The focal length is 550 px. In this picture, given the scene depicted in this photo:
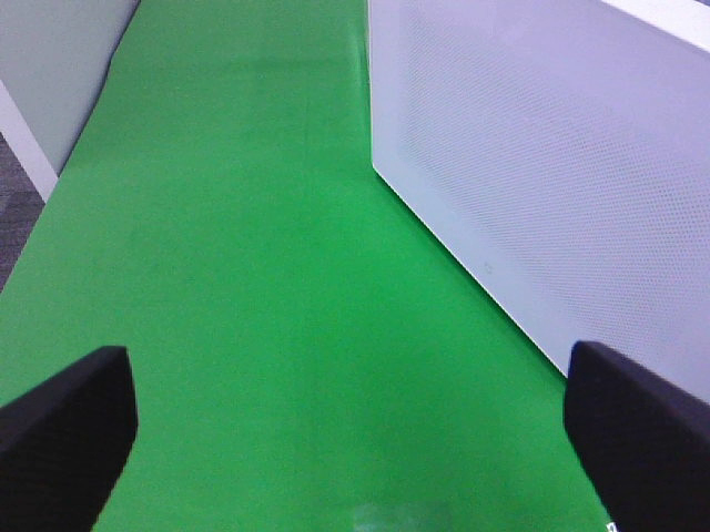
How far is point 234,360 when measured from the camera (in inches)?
16.64

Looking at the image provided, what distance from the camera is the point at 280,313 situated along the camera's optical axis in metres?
0.45

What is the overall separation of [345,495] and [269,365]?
113 mm

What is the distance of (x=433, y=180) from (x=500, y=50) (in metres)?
0.15

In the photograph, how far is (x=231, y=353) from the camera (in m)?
0.43

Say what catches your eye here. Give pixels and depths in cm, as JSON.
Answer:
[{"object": "white microwave panel", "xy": [555, 166], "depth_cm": 31.8}]

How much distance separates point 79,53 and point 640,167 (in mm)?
672

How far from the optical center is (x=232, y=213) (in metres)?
0.54

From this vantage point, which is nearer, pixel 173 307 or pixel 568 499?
pixel 568 499

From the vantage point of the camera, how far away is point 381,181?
0.56 metres

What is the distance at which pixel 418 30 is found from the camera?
0.39 metres

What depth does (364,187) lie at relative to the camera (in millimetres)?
555

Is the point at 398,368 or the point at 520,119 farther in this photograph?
the point at 398,368

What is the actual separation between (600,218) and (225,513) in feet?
0.94

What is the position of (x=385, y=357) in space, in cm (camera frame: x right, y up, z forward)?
(2.5, -8.9, 41.9)

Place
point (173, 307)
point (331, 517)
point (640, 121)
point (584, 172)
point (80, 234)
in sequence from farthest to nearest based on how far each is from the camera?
point (80, 234) > point (173, 307) > point (331, 517) > point (584, 172) > point (640, 121)

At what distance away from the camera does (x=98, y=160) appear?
0.61 metres

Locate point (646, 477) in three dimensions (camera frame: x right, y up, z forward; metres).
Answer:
(0.050, -0.040, 0.094)
